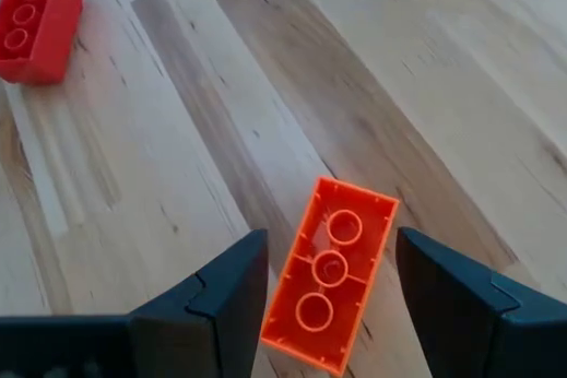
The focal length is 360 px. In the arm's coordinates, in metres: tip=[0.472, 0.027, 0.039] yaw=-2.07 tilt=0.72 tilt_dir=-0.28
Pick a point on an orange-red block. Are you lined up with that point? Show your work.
Orange-red block: pixel (331, 271)
Where the gripper would land if lowered vertically: (342, 251)
Offset right in the image: about -0.004 m
Offset up in the image: about -0.007 m
Image right, in the arm's axes = (cos(yaw), sin(yaw)) = (cos(-2.07), sin(-2.07)) = (-0.479, -0.878)
Image up, in the arm's axes = (-sin(yaw), cos(yaw)) = (0.878, -0.479)
Move = offset right * image right + offset up * image up = -0.004 * (-0.479, -0.878) + (-0.007) * (0.878, -0.479) = (-0.004, 0.007) m
Goal = tip + move = (0.472, 0.027) + (-0.004, 0.007) = (0.468, 0.034) m
Distance to move = sqrt((-0.004)^2 + 0.007^2) = 0.008 m
Lined up (within 0.02 m)? 0.008 < 0.02, so yes
